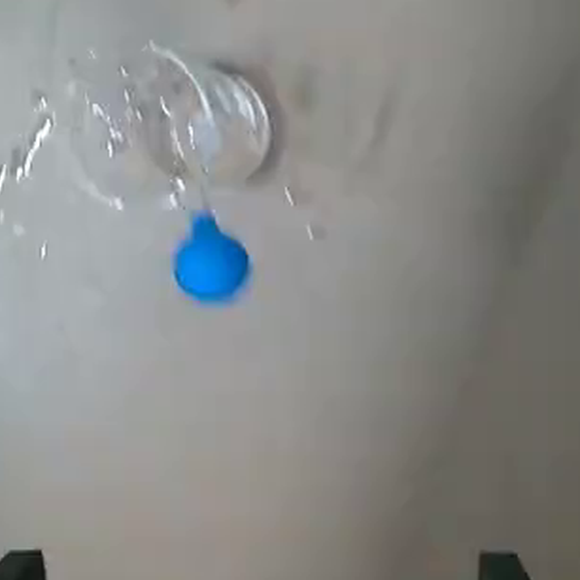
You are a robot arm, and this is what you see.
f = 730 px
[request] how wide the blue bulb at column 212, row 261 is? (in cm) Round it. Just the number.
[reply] 3
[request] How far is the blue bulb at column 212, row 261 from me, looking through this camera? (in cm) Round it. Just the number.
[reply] 32
